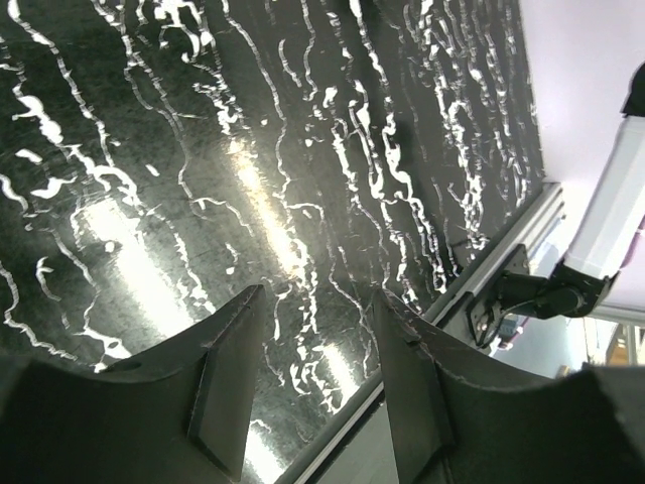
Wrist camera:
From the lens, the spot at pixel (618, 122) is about 656 millimetres away.
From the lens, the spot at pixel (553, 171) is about 764 millimetres away.
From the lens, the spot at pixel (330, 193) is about 379 millimetres away.
